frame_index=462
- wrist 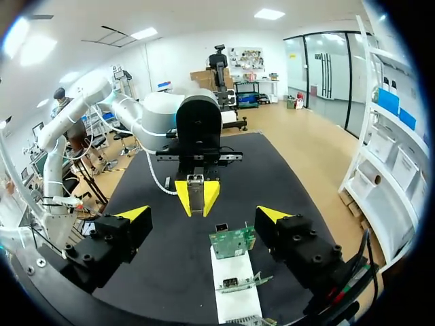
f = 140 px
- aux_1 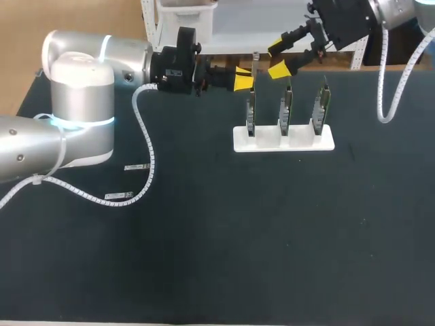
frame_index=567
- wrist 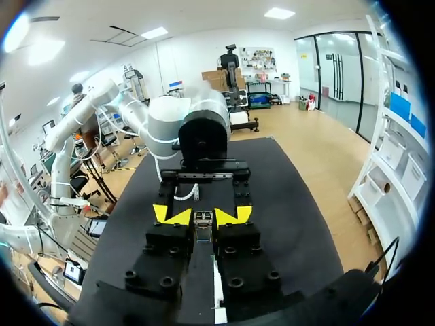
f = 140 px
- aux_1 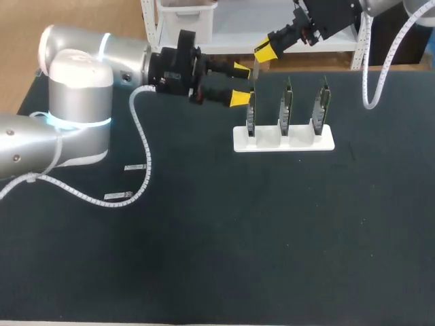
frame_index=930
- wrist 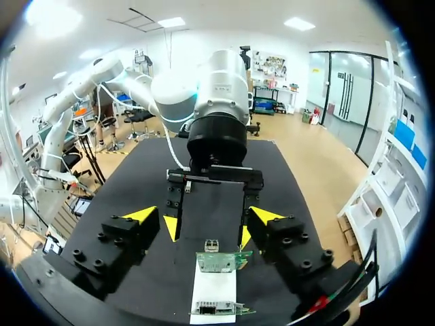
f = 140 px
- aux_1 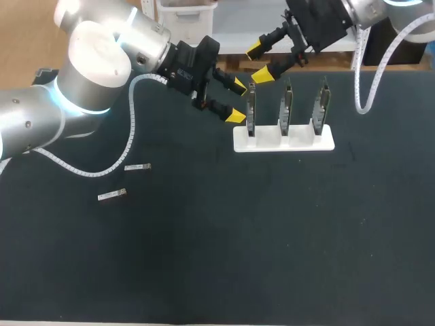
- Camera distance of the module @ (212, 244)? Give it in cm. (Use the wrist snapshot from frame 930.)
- The module @ (212, 244) sits about 13.6 centimetres away.
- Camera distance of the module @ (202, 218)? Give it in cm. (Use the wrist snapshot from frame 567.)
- Estimated at 11.4 centimetres.
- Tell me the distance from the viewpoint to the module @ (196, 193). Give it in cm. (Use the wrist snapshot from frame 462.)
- The camera is 12.5 centimetres from the module @ (196, 193).
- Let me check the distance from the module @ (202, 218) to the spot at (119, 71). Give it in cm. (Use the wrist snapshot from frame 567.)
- Close to 479.4 centimetres.
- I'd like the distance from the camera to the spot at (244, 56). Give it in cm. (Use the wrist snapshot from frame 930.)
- Maybe 170.3 centimetres.
